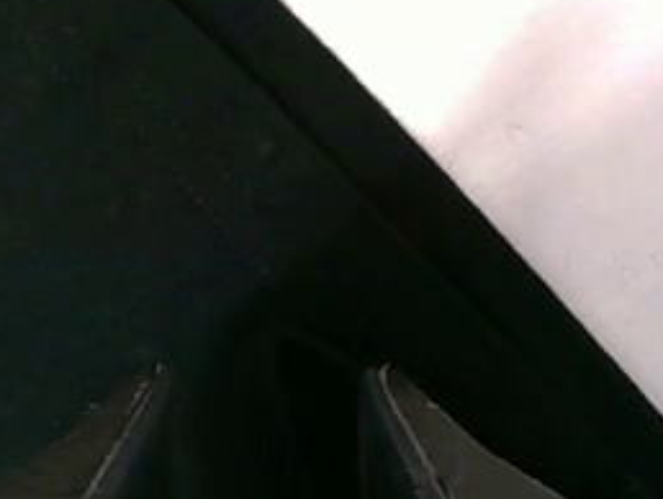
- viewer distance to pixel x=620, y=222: 16 cm
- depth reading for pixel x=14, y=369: 17 cm
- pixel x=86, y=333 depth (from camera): 17 cm
